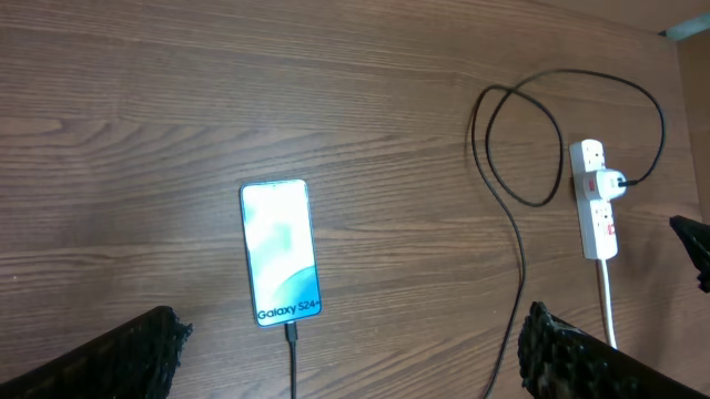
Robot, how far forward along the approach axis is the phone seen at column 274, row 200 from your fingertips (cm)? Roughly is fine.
30 centimeters more.
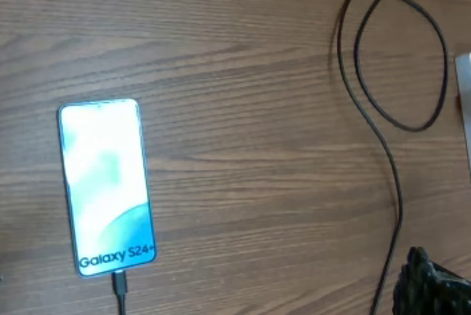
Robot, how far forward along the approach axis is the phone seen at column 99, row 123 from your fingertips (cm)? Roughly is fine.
30 centimeters more.
